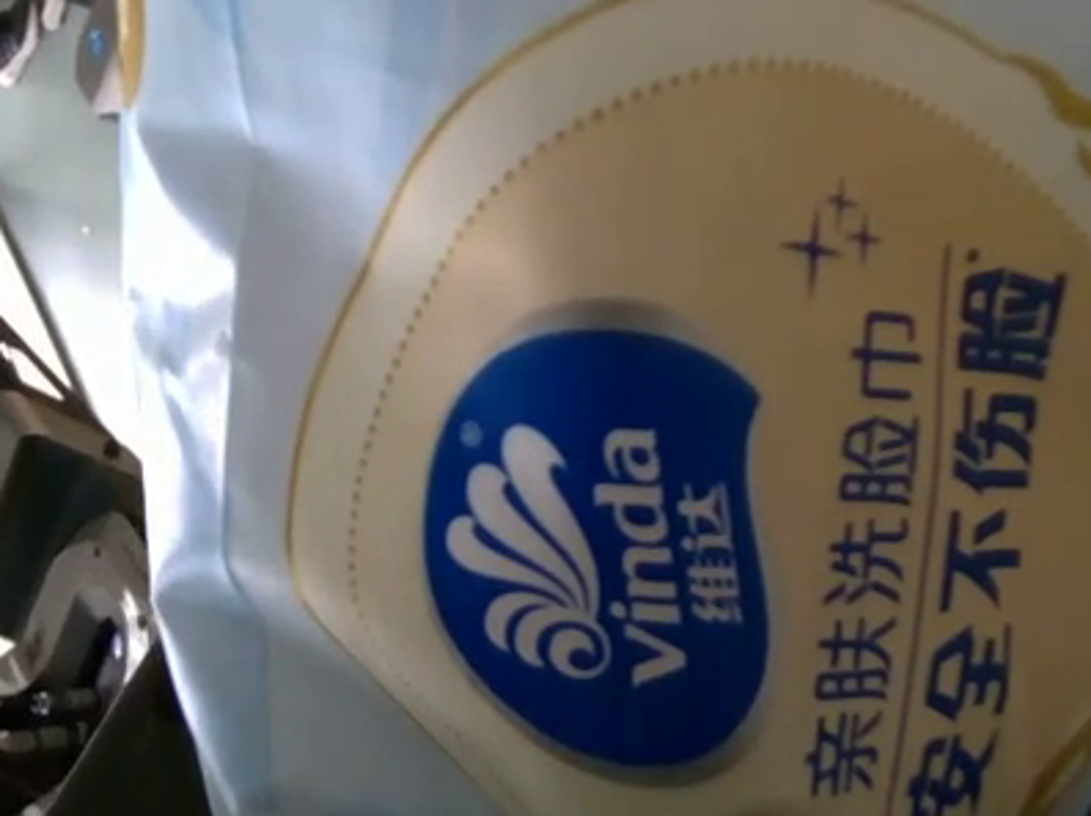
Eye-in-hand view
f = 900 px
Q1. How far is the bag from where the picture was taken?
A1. 0.060 meters

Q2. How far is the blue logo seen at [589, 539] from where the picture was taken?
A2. 0.063 meters

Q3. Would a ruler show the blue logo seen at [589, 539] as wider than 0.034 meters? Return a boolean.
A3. false

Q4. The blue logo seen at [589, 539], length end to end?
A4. 0.032 meters

